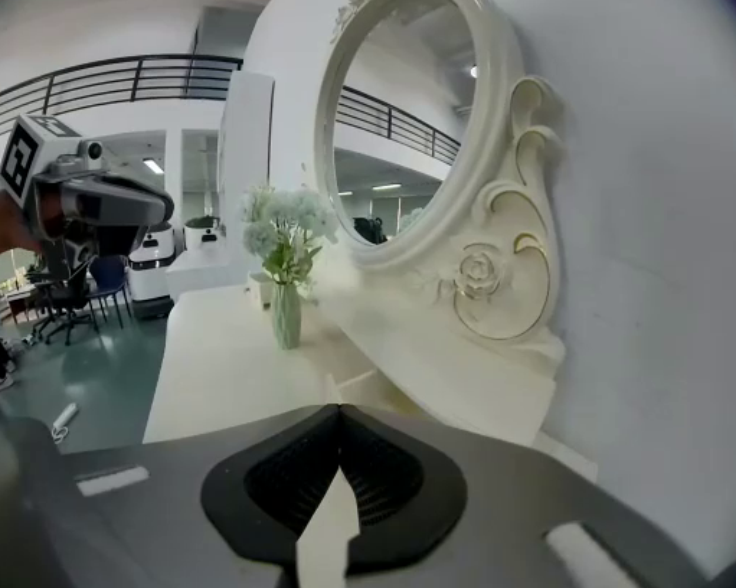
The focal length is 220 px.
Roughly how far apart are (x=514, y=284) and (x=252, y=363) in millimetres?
400

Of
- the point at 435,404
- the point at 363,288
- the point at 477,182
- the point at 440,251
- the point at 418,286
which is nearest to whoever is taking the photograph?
the point at 435,404

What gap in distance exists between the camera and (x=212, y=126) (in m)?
2.09

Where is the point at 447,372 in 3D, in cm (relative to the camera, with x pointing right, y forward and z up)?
(9.2, 23.9, -9.0)

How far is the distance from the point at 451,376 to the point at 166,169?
3.67 metres

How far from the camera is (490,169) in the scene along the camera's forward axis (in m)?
0.22

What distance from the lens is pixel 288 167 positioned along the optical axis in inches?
32.83

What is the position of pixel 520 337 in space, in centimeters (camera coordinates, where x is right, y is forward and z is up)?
(17.4, 22.2, -4.9)

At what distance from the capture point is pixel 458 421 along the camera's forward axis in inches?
6.28

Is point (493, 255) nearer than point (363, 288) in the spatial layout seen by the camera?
Yes

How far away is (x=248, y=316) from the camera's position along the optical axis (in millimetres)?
501

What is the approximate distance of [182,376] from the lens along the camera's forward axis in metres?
0.27

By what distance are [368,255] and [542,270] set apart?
28.2 cm

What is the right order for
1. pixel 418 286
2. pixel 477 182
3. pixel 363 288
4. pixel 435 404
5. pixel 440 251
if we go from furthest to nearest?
1. pixel 363 288
2. pixel 418 286
3. pixel 440 251
4. pixel 477 182
5. pixel 435 404

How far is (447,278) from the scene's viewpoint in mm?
292

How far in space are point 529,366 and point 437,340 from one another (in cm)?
12.2

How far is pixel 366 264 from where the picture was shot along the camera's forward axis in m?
0.42

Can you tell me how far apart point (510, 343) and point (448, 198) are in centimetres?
19.3

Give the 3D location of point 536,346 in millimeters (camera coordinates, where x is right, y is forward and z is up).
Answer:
(190, 212, -58)

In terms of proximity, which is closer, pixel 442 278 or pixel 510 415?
pixel 510 415

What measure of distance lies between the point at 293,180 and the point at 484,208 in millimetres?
806

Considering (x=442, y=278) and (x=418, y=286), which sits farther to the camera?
(x=418, y=286)

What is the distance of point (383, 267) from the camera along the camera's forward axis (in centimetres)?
38.3
